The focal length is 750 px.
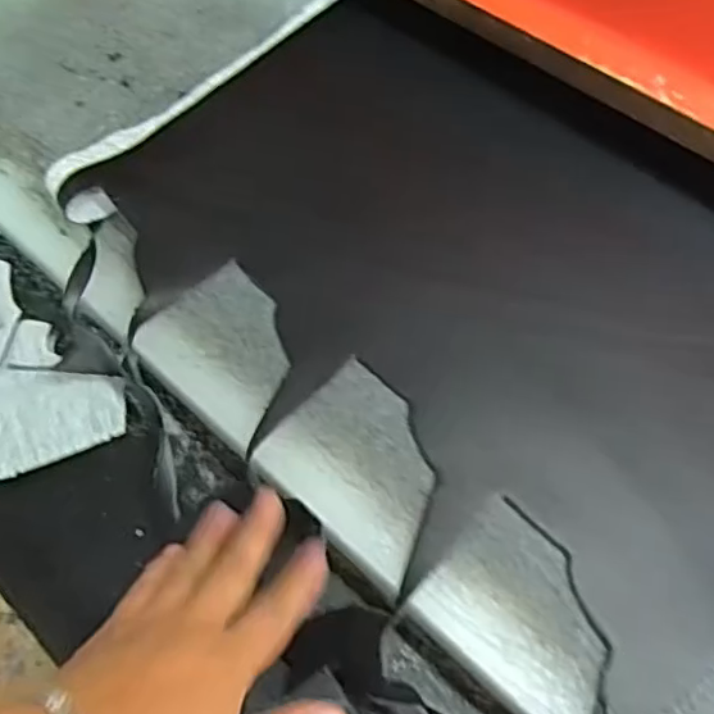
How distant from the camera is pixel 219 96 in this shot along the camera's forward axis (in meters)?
0.536

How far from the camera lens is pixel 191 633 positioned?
13.76 inches

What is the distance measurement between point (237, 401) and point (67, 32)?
0.358m

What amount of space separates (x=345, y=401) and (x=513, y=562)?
0.410 feet

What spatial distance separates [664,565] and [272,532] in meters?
0.205

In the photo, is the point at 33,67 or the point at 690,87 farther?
the point at 33,67

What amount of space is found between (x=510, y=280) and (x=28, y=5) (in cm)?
46.5

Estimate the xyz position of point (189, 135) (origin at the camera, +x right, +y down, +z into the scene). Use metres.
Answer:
(-0.120, -0.161, 0.516)

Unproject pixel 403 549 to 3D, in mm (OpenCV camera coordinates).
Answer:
(24, 97, 403)

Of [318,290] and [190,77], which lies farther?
[190,77]

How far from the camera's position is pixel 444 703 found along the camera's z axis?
1.319ft

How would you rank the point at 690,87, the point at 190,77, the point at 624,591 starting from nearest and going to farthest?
the point at 624,591, the point at 690,87, the point at 190,77

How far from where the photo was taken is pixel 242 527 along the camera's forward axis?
409mm

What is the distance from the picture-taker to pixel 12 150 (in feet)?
1.711

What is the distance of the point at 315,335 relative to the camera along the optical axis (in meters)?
0.461

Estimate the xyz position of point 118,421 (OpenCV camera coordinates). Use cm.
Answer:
(-14.8, 3.7, 46.6)

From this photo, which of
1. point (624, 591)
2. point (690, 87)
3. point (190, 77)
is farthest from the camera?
point (190, 77)

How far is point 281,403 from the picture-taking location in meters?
0.439

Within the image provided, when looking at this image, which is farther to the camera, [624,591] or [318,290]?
[318,290]

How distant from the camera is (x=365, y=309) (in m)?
0.473

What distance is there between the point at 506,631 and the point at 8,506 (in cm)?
28.4

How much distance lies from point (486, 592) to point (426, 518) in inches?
1.84

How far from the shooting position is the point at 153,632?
352mm
